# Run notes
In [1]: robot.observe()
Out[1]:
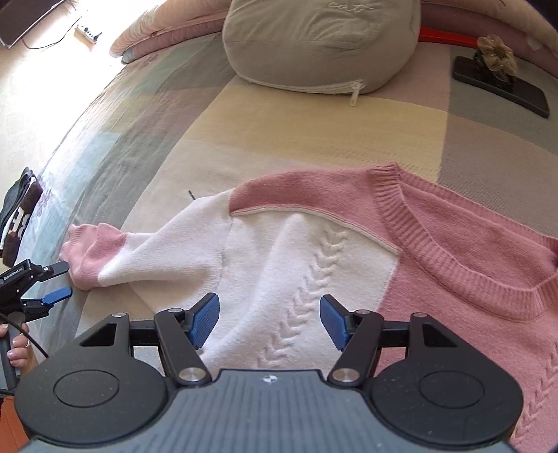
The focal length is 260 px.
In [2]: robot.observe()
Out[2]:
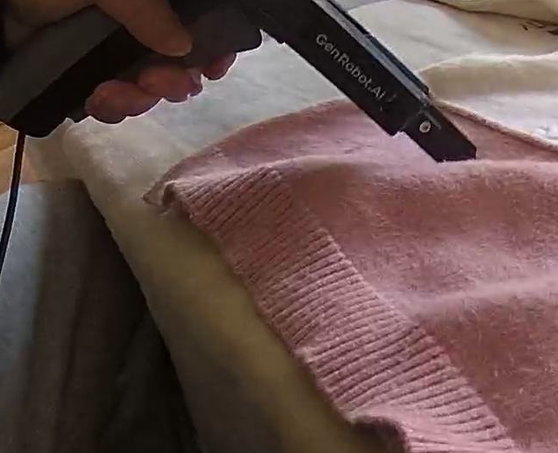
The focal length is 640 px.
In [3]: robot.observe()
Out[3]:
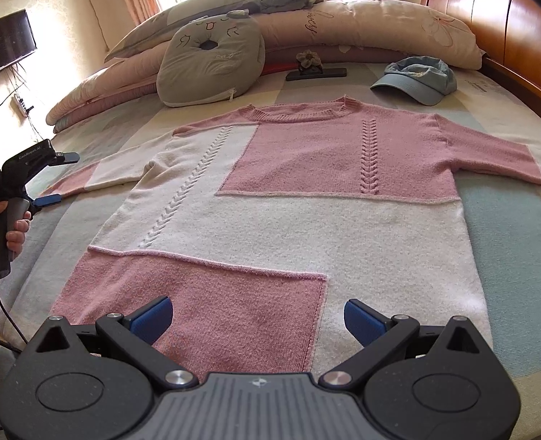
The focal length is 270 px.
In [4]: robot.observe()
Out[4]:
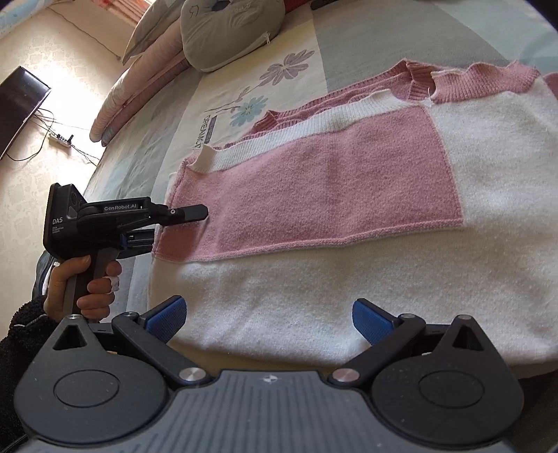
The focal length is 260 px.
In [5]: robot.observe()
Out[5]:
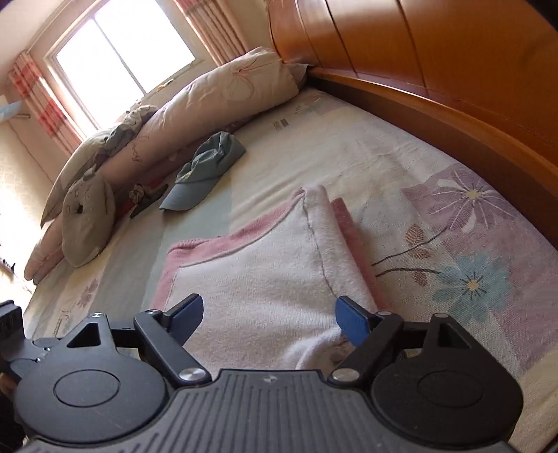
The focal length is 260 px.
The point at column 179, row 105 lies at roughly 77.5 cm from the camera.
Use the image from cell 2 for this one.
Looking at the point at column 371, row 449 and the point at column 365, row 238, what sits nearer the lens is the point at column 371, row 449.
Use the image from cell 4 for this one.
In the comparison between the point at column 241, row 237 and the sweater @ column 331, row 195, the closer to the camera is the sweater @ column 331, row 195.
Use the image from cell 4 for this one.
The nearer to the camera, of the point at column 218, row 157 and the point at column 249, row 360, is the point at column 249, row 360.
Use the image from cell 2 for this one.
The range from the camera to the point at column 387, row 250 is 25.0 cm.
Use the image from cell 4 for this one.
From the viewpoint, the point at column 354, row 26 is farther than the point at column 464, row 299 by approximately 20.3 cm.
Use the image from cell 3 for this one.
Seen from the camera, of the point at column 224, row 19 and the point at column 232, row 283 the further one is the point at column 224, row 19.
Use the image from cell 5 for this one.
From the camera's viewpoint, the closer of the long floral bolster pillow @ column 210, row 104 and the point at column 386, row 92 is the point at column 386, row 92.
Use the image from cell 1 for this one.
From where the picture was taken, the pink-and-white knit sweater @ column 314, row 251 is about 21.8 cm away.
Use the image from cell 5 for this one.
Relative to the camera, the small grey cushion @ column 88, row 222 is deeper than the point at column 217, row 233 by 30.5 cm.
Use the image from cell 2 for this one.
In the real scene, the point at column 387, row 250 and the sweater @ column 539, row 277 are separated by 5.9 cm, point to point.
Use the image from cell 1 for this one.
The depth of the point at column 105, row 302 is 29.0 cm.
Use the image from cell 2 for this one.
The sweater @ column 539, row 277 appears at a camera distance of 22.3 cm.
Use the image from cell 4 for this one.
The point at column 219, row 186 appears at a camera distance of 30.1 cm.
